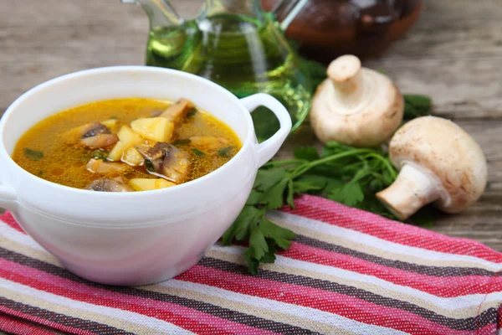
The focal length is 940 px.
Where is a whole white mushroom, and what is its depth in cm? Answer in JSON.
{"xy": [434, 167], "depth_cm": 48.7}
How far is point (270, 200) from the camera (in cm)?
48.2
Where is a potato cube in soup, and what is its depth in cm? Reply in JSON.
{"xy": [150, 184], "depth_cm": 41.5}
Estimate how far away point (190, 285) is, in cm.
44.2
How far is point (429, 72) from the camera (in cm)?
66.5
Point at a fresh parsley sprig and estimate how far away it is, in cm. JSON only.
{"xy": [307, 177], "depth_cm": 51.7}
